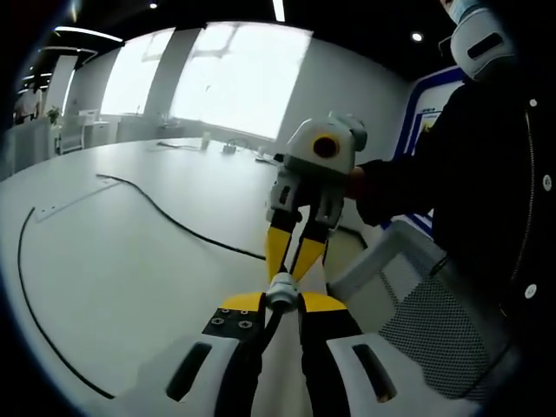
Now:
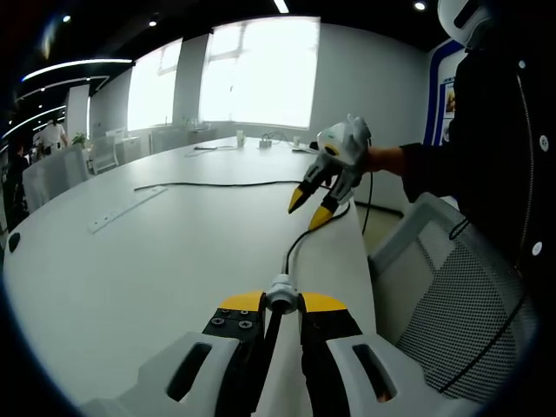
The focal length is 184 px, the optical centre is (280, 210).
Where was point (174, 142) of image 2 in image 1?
[140, 134]
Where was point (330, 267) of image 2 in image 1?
hidden
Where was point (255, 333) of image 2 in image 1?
on the gripper
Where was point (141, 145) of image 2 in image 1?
[109, 131]
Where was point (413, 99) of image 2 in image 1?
[387, 125]
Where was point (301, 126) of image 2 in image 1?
[268, 136]
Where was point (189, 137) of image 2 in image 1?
[156, 131]
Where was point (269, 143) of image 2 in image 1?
[233, 149]
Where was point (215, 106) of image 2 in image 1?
[189, 103]
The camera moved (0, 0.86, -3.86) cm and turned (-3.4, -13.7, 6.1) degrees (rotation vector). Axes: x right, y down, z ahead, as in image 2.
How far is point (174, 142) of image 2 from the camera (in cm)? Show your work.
In image 1: (140, 134)
Lens distortion: too large to triangulate
Depth ≈ 221.8 cm
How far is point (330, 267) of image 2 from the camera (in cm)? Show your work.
In image 1: hidden, so can't triangulate
Depth ≈ 29.0 cm
